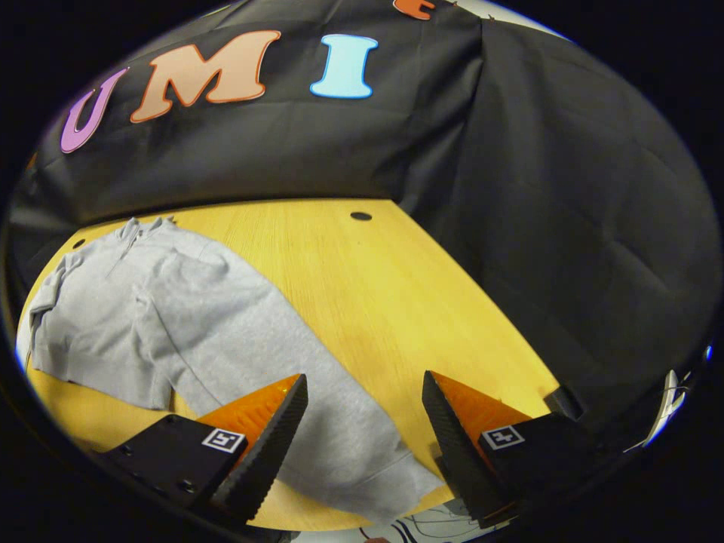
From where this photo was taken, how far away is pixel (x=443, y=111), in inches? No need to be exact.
Pixel (x=443, y=111) sits about 24 in away.
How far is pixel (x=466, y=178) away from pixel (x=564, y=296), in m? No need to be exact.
Just about 0.55 m.
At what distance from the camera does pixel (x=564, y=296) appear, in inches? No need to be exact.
Roughly 20 in.
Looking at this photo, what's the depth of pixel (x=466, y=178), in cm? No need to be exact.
It's about 75 cm away.
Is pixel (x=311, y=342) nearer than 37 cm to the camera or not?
yes
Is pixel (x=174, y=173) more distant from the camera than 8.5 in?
yes
